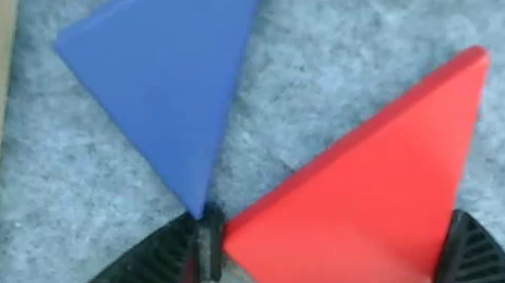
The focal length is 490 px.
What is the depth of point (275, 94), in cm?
10.4
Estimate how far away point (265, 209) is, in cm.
10.3
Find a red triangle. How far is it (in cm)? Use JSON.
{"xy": [370, 199], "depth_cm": 10.2}
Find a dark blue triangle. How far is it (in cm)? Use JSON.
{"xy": [166, 56], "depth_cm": 9.1}
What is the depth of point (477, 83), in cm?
9.1
